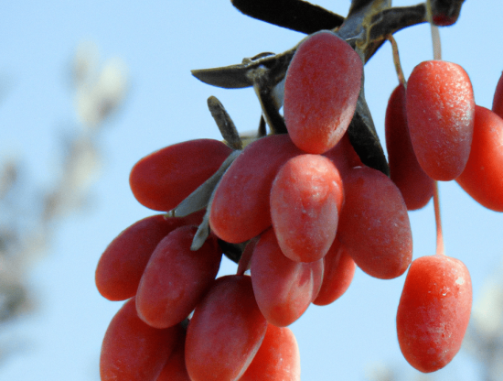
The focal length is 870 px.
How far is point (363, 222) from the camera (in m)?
0.127
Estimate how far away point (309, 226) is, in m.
0.120
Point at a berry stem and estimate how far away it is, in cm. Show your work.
Pixel: (438, 222)
Endpoints: (434, 181), (441, 255)
Size in pixels = √((441 - 434)² + (255 - 181)²) = 74 px
True size ≈ 1.2 cm
Distance = focal length · true size / size in pixels = 870 · 1.2 / 74 = 14.1 cm
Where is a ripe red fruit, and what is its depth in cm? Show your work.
Pixel: (404, 155)
Endpoints: (391, 93), (417, 208)
Size in pixels = √((417 - 391)² + (208 - 93)²) = 118 px
True size ≈ 1.9 cm
Distance = focal length · true size / size in pixels = 870 · 1.9 / 118 = 14.0 cm
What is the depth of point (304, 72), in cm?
12.7
